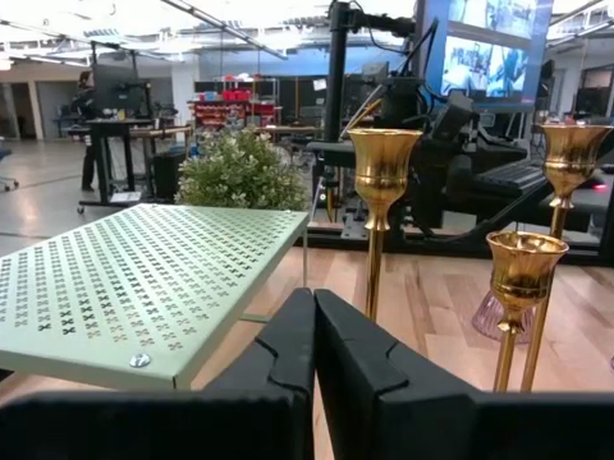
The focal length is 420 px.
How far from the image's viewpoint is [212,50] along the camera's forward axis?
4.371 m

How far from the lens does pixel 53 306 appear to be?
0.800ft

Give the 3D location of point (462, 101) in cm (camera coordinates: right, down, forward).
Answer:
(21.4, -17.8, 59.2)

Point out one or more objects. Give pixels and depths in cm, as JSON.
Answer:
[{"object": "green perforated stand", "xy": [108, 294], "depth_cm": 26.3}, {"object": "gold candle holders", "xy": [381, 192], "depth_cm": 18.5}]

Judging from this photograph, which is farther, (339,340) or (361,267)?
(361,267)

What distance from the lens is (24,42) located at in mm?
4232

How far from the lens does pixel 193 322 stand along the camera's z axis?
0.758 feet

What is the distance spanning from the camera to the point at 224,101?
4.162m

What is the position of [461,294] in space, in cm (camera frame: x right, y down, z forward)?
(21.2, 9.0, 58.9)

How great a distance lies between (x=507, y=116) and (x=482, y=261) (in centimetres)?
63.8

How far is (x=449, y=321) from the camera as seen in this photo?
522 mm

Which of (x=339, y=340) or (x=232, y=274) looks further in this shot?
(x=232, y=274)

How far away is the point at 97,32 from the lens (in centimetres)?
423.7

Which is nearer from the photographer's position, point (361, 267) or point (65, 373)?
point (65, 373)

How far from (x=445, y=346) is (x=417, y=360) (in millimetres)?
435

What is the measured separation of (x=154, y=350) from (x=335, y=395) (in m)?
0.149

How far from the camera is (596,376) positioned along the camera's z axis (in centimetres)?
43.4

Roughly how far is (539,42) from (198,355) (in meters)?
1.292
